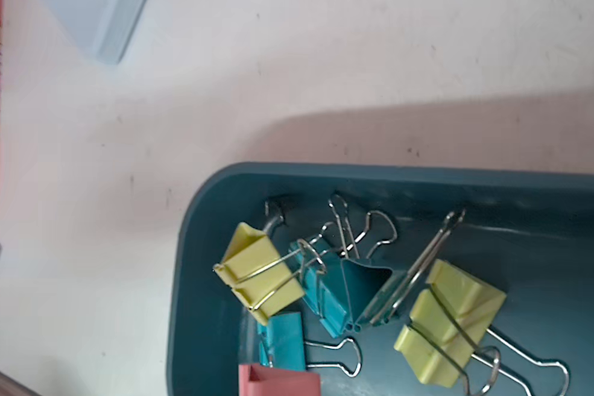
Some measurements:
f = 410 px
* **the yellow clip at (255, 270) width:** 3.3 cm
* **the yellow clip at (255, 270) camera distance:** 22.8 cm
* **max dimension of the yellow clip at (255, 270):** 5.0 cm
